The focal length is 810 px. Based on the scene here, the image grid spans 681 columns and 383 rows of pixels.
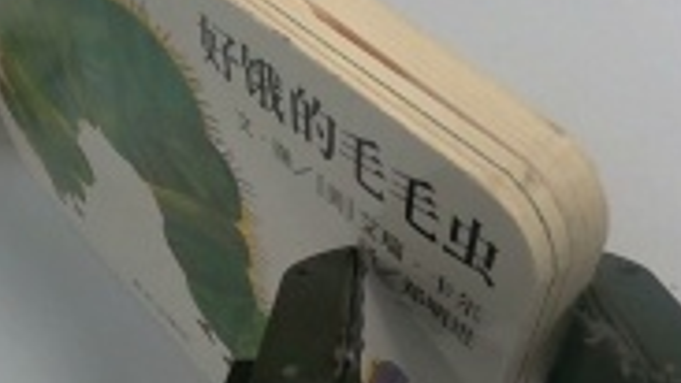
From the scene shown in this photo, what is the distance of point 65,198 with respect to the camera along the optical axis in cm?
23.0

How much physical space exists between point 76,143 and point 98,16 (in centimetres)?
7.2

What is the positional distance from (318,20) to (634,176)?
0.19 m

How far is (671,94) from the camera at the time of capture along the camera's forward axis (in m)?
0.28

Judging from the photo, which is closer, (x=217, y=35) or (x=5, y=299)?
(x=217, y=35)

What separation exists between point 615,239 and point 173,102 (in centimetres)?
15.8

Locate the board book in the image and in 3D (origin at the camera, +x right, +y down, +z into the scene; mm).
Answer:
(292, 102), at (-5, -10, 90)

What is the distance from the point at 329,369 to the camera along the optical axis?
0.237ft

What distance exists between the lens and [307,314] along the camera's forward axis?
0.269 feet

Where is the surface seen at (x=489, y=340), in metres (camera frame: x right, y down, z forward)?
(0.016, 0.016, 0.083)

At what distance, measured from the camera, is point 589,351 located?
3.18 inches

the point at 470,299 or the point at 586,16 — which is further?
the point at 586,16

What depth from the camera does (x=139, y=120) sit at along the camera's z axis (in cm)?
14.6

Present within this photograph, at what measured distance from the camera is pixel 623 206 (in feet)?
0.80

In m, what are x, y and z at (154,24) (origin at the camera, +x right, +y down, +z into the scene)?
(-0.024, -0.021, 0.107)

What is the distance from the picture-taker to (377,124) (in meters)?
0.08

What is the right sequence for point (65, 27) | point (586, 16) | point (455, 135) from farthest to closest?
1. point (586, 16)
2. point (65, 27)
3. point (455, 135)

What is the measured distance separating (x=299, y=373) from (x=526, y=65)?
0.24m
